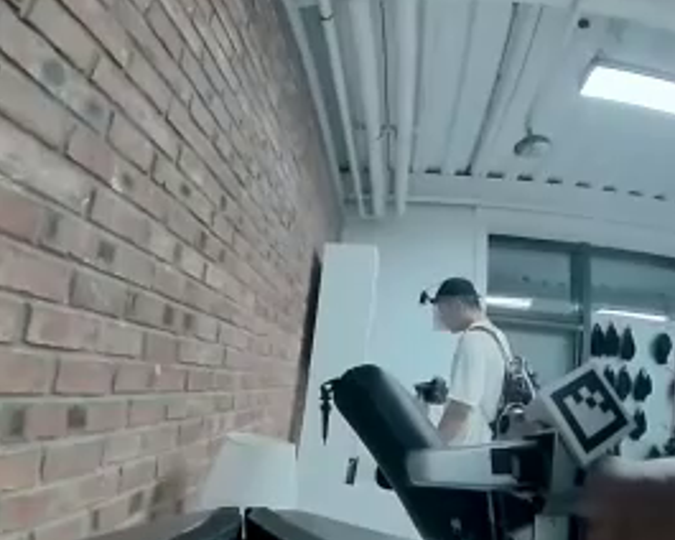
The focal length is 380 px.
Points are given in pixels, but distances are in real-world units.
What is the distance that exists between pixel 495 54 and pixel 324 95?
0.958 meters

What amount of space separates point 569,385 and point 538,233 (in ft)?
11.232

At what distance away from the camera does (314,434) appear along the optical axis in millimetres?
1729

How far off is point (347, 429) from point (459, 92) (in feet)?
6.622

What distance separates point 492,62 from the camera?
6.747 ft

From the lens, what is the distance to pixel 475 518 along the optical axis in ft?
0.887

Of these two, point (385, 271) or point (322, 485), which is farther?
point (385, 271)

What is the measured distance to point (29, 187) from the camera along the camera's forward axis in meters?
0.339

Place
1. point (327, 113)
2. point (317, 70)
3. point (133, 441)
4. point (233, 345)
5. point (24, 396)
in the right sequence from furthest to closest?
point (327, 113), point (317, 70), point (233, 345), point (133, 441), point (24, 396)

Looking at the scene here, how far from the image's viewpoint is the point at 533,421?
11.71 inches

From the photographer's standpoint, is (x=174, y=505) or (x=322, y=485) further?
(x=322, y=485)

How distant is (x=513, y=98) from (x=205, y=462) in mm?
2483

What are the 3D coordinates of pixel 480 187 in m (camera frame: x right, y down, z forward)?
(1.173, -0.677, 3.201)

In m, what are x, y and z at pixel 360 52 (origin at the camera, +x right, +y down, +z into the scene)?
(0.123, -0.890, 1.523)

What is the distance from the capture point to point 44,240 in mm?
365

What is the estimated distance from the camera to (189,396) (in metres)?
0.748

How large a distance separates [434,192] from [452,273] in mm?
675

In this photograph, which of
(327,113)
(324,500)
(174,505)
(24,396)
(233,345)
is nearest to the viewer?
(24,396)

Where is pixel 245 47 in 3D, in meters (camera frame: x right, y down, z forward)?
(-0.224, -0.619, 0.974)

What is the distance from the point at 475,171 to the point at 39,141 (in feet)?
10.463

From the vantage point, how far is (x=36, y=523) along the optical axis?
0.324m

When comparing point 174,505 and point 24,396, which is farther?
point 174,505

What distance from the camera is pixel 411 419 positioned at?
0.970 feet
